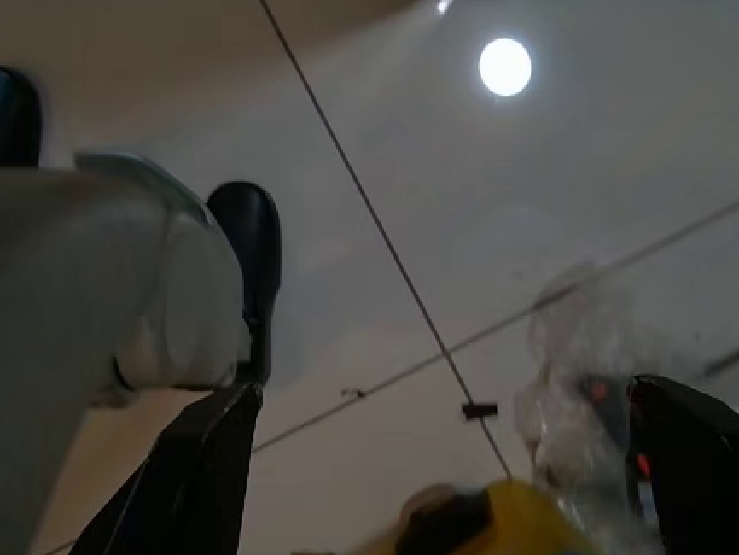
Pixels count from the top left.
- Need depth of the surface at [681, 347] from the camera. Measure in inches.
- Approx. 24.6 inches.
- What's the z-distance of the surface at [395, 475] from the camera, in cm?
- Approx. 65.8 centimeters.
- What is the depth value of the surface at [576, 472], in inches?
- Approx. 24.3 inches.
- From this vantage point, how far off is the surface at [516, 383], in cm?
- Approx. 63.9 centimeters.
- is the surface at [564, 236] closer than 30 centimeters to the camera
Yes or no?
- No.
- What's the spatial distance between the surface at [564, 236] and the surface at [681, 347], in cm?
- Approx. 15.0 centimeters.
